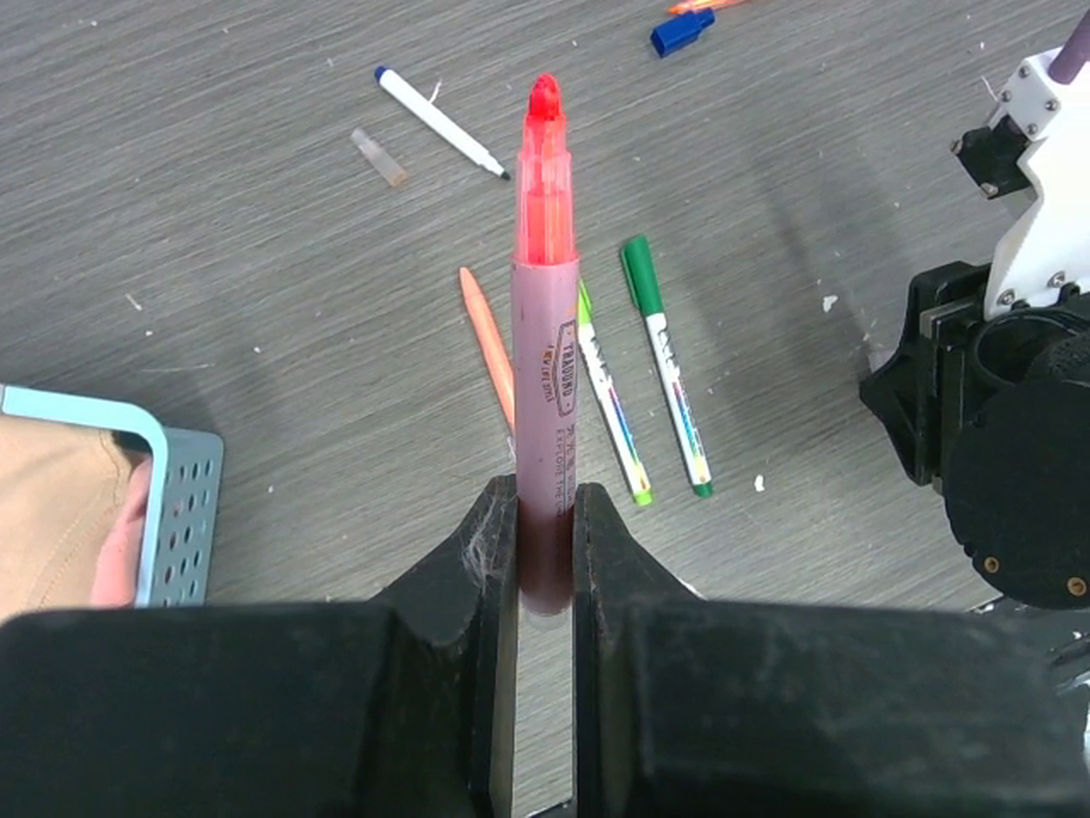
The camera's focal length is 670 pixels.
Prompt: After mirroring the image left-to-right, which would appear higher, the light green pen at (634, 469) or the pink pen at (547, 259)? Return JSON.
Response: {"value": "the pink pen"}

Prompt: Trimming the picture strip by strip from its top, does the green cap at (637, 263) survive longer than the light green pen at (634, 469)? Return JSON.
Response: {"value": "no"}

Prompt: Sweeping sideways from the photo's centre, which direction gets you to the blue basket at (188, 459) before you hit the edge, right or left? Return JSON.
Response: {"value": "left"}

